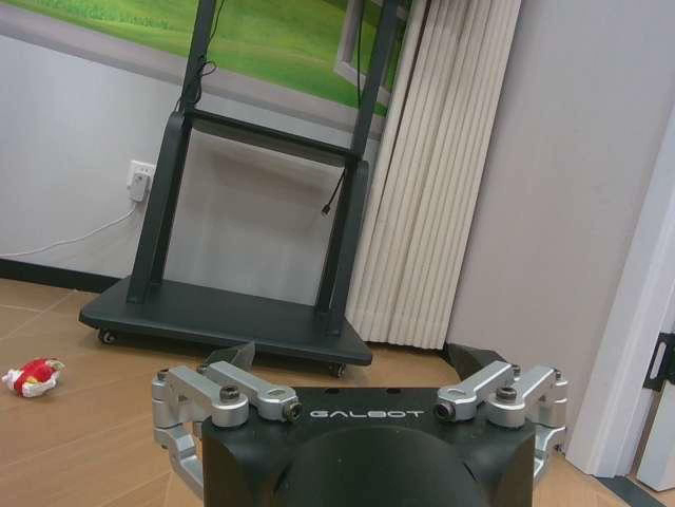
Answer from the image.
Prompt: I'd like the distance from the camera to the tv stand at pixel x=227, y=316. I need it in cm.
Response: 110 centimetres

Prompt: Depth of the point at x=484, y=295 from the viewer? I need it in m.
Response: 1.31 metres

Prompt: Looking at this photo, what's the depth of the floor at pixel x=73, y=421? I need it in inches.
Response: 26 inches

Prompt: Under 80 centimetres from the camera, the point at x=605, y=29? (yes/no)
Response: No

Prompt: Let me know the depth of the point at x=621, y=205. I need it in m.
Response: 0.92 metres

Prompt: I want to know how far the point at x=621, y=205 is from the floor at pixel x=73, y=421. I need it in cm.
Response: 116 centimetres

